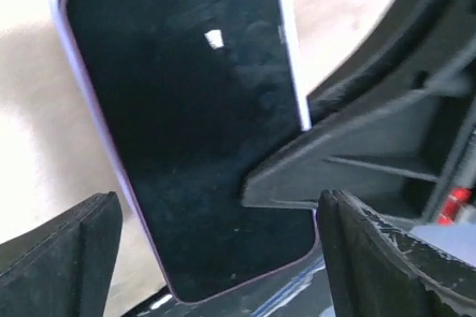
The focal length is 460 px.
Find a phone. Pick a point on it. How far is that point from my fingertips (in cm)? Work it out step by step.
Where the fingertips would meet: at (222, 199), depth: about 14.8 cm
Phone: at (174, 23), depth: about 14.8 cm
Forward = object depth - fingertip depth = 14.8 - 14.8 = 0.0 cm
Right of the fingertips: about -1.5 cm
Down from the fingertips: about -5.7 cm
Distance = sqrt(forward^2 + right^2 + down^2) = sqrt(0.0^2 + (-1.5)^2 + (-5.7)^2) = 5.9 cm
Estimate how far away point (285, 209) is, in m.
0.20
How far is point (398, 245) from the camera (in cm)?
9.6
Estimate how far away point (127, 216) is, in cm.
24.0
